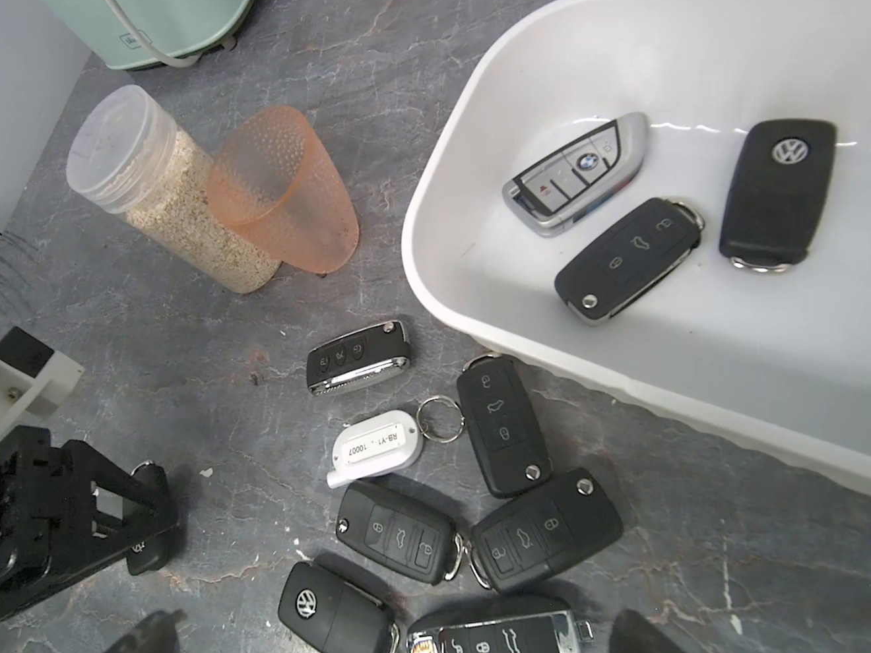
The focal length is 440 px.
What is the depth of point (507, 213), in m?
0.260
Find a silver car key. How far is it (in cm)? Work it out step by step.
Pixel: (554, 193)
Edge pixels: (565, 144), (604, 201)
Size in the image = √((604 − 565)² + (201 − 144)²) = 69 px
Real size ≈ 3.8 cm
Distance from the camera = focal length × real size ÷ size in the image = 440 × 3.8 ÷ 69 = 24.2 cm
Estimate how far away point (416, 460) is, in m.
0.248
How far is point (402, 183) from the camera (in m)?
0.308
